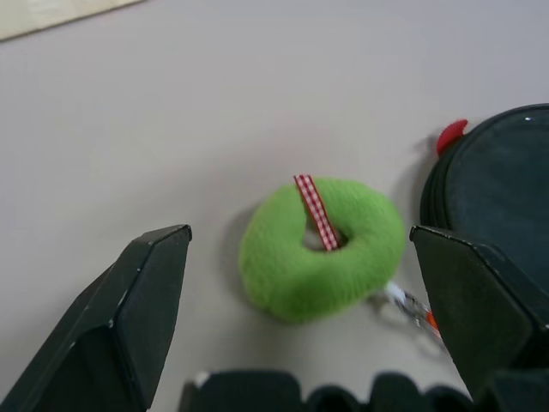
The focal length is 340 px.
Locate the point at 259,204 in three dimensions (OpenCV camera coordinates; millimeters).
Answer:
(-6, -2, 153)

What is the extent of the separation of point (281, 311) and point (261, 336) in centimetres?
1.2

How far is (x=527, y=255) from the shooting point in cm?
14.6

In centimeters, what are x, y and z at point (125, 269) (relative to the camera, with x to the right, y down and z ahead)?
(-3.0, 1.2, 7.0)

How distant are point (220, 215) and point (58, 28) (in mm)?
221

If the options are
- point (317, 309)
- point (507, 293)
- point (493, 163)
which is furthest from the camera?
point (493, 163)

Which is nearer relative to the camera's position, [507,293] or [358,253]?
[507,293]

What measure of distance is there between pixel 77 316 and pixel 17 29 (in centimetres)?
26.9

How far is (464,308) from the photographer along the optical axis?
7.6cm

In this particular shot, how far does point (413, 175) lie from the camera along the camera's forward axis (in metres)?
0.169

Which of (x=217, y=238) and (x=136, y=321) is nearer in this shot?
(x=136, y=321)

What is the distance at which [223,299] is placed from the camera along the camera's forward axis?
5.19 inches

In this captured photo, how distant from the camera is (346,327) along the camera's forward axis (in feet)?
0.435

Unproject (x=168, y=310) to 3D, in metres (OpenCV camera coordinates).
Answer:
(-0.025, 0.024, 0.082)

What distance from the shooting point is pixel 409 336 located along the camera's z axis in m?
0.132

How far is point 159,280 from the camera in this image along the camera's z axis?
77mm

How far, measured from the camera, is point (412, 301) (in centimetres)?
13.9

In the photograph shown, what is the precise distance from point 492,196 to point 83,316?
0.559 ft

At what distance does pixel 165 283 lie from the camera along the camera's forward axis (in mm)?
81

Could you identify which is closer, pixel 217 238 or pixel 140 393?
pixel 140 393

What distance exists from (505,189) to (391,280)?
0.248ft

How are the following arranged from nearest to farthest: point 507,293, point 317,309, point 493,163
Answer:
point 507,293
point 317,309
point 493,163

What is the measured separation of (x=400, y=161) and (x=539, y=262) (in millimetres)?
74
